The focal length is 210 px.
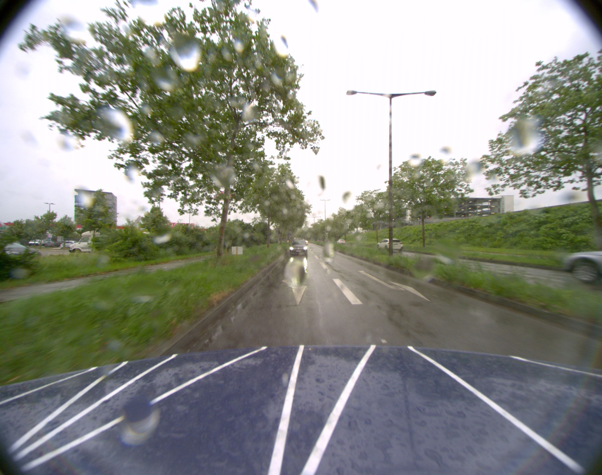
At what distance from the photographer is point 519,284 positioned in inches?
233

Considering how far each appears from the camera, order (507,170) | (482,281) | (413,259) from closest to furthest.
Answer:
(482,281)
(413,259)
(507,170)

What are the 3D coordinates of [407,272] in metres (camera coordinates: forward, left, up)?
(8.47, -4.20, -1.31)

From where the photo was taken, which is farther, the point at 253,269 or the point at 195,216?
the point at 195,216

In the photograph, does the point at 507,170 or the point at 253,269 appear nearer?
the point at 253,269

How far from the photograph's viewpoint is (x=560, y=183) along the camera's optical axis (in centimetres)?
1231

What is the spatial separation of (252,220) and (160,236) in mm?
21691

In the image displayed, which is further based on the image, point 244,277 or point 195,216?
point 195,216

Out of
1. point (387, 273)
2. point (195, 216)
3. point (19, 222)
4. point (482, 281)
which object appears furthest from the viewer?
point (19, 222)

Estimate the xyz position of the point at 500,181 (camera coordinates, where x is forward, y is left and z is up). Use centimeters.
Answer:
(1402, -1313, 388)

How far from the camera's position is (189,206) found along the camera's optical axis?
12446 millimetres

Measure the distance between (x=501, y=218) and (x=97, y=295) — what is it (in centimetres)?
4618

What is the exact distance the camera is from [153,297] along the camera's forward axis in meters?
4.04

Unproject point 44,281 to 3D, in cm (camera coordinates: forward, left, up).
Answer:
(816, 996, -160)

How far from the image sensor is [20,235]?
44462 mm

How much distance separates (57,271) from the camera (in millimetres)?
9545

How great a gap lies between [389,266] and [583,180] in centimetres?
1302

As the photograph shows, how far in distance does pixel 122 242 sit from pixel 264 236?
46078 mm

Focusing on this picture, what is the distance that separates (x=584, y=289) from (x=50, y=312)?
13.7 metres

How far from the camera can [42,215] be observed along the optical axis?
1155 inches

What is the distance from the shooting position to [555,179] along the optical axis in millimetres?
13175

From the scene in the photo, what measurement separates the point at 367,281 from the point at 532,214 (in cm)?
3697

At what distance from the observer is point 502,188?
1437 cm
